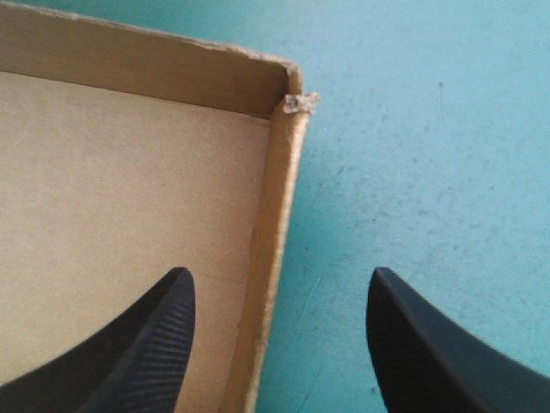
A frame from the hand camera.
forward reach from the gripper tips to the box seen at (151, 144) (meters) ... 0.124
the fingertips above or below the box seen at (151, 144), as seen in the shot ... below
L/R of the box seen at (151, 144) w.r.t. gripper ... left
